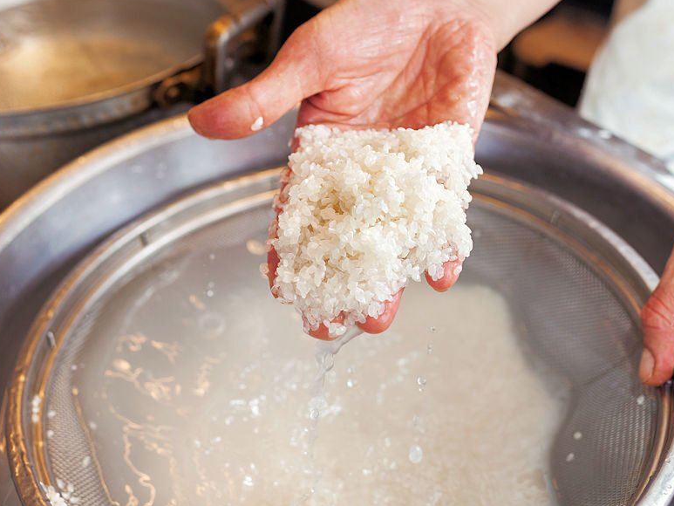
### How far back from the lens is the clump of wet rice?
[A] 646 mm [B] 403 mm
B

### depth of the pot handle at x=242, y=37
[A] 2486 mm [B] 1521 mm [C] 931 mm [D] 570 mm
D

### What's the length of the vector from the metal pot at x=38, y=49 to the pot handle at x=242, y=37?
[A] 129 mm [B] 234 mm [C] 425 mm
B

